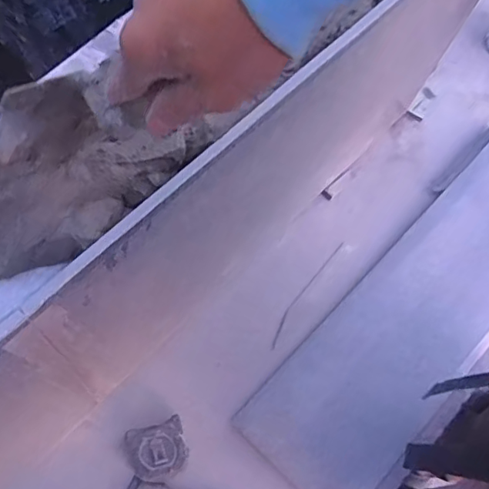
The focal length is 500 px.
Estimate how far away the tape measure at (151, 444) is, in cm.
72.8
